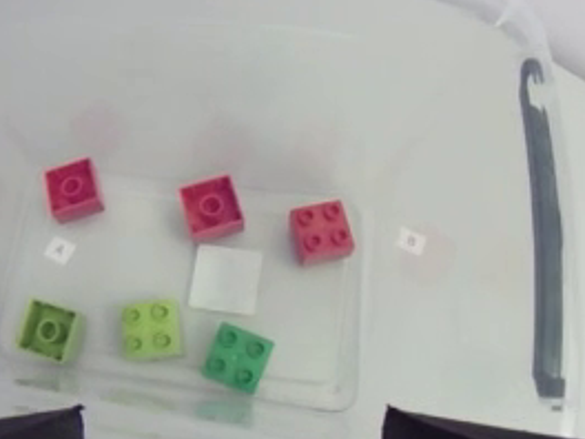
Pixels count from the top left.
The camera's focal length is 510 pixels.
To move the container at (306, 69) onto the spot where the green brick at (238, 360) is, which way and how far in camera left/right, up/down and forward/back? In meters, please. left: 0.03, then down: 0.14, then forward: 0.05
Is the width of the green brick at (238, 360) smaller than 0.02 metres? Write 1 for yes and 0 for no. 0
